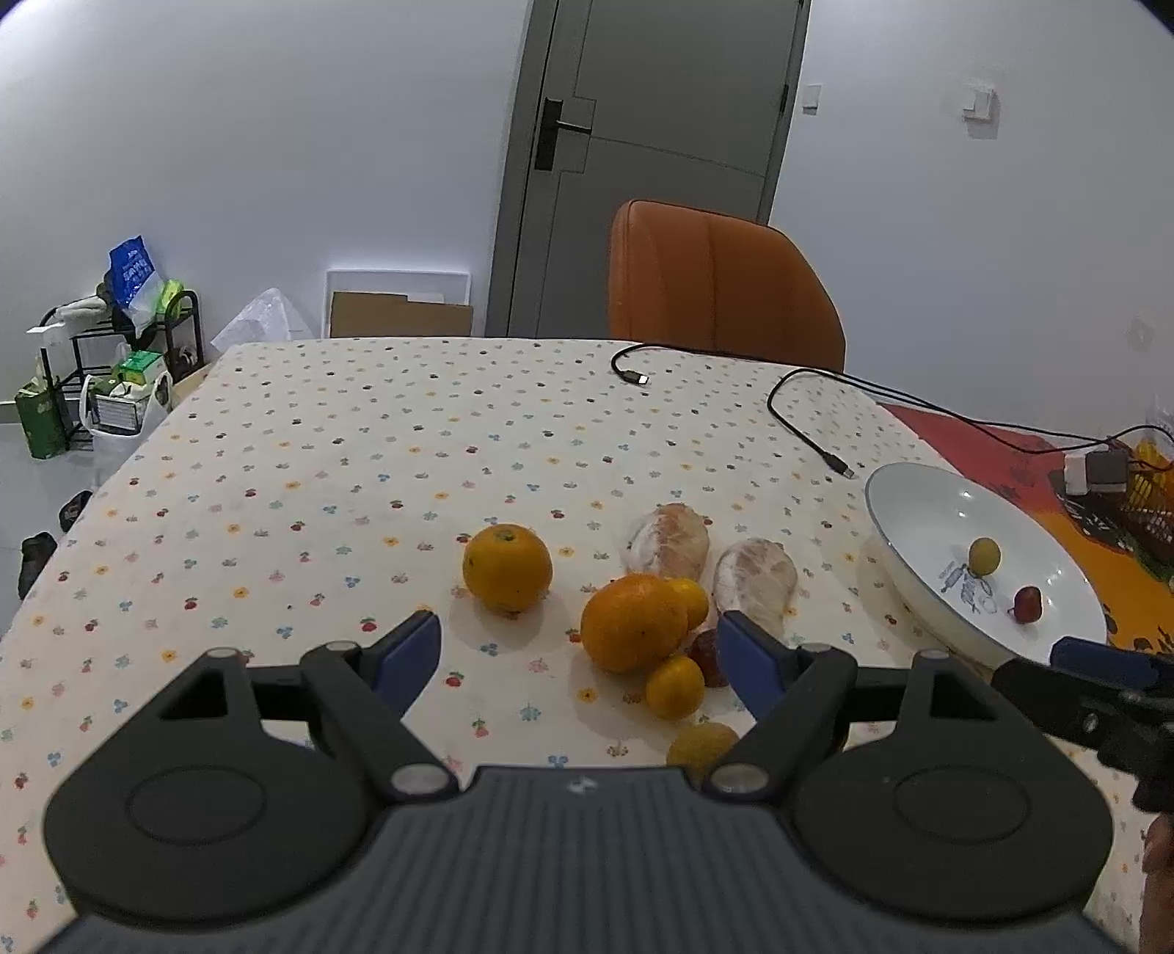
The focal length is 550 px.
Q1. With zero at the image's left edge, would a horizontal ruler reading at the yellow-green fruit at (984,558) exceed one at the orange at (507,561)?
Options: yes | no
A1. yes

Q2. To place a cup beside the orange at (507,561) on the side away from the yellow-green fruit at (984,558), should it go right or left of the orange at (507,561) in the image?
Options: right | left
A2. left

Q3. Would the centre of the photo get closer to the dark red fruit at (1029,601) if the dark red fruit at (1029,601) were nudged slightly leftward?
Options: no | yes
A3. yes

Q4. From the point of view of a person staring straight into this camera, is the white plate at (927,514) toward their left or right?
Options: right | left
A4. left

